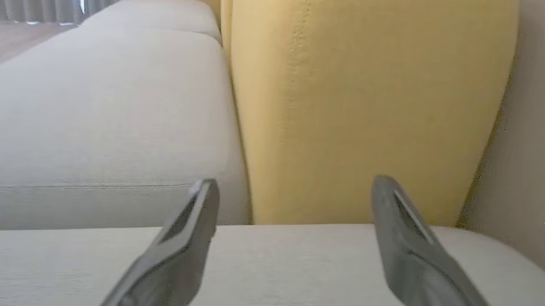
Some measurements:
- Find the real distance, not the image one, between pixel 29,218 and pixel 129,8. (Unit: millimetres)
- 1638 mm
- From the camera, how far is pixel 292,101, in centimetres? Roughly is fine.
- 45 cm
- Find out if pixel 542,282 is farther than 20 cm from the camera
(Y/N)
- Y
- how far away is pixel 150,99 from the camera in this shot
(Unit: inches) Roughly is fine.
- 29 in
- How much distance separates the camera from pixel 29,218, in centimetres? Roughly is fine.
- 49 cm
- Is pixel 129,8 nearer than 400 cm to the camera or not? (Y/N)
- Y
